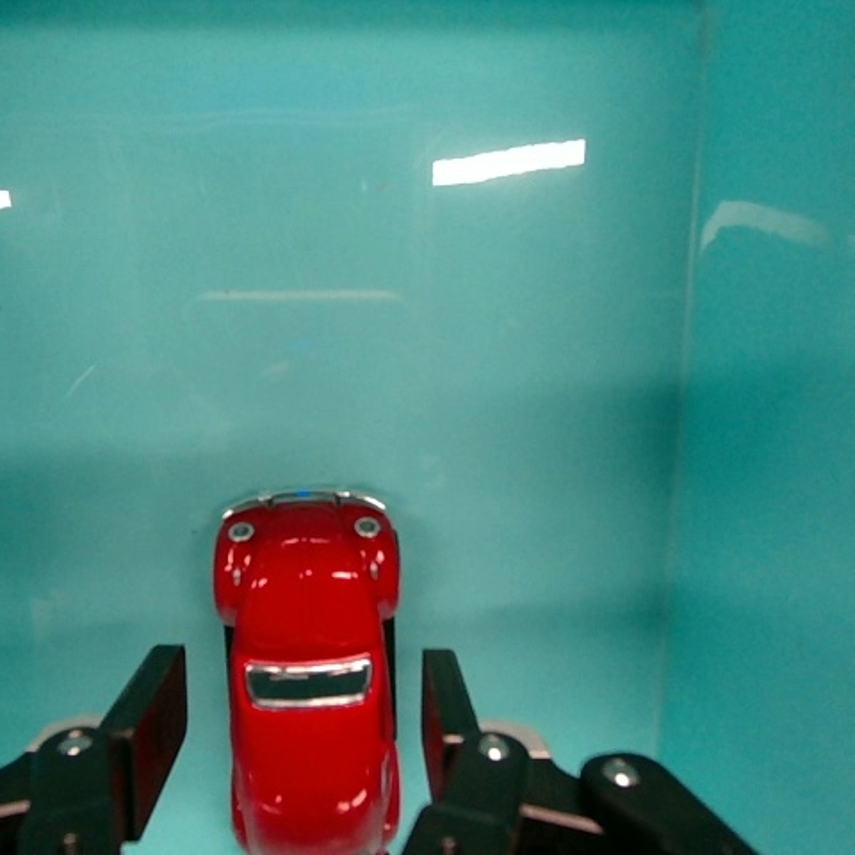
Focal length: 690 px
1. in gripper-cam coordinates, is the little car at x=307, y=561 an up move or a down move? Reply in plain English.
Up, in its own frame.
